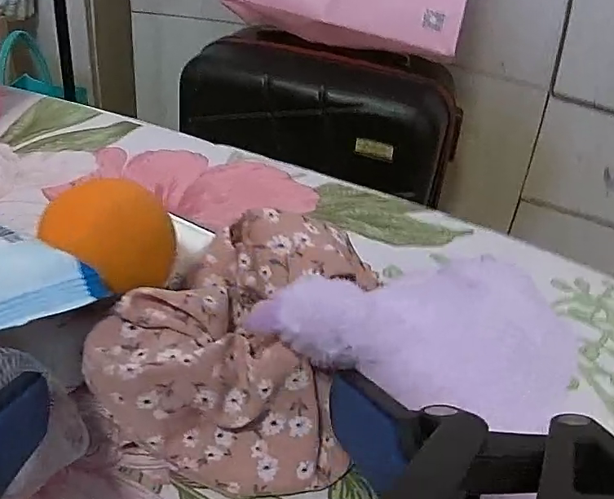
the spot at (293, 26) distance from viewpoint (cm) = 76
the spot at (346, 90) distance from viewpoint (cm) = 72
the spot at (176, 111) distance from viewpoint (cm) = 105
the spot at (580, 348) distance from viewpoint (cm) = 23
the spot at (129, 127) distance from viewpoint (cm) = 31
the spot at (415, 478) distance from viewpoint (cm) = 8
